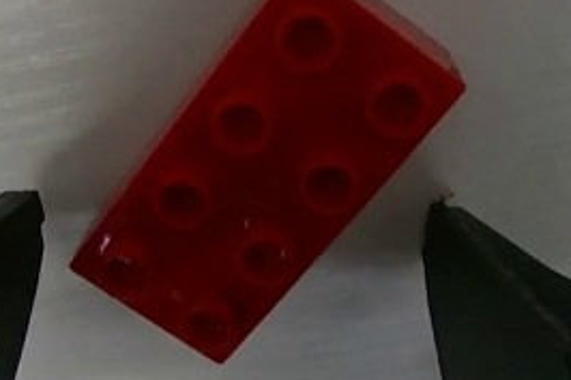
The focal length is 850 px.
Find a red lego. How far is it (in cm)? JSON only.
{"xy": [273, 151], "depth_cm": 12.9}
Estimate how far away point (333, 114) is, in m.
0.127
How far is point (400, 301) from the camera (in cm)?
15.9
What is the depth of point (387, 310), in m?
0.160
